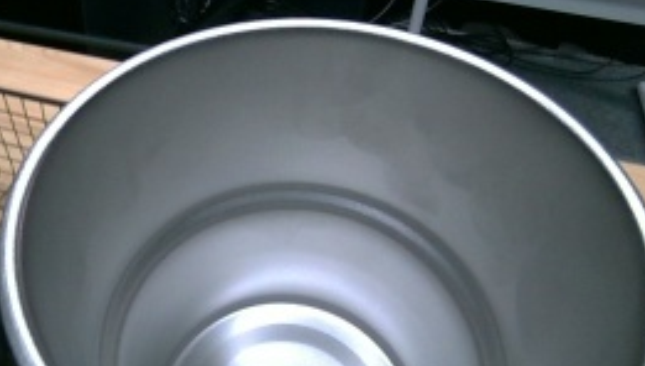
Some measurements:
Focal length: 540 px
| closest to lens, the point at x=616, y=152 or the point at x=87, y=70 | the point at x=87, y=70 |
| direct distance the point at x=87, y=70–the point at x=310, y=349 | 42cm |
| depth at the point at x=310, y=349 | 11cm |
